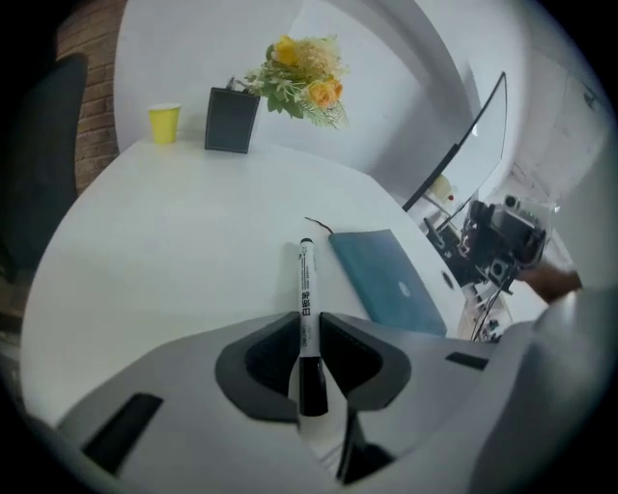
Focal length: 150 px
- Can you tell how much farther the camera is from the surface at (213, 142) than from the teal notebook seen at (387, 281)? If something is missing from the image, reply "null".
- 0.044 meters
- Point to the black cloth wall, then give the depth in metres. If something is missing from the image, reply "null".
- null
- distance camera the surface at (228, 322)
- 0.093 meters
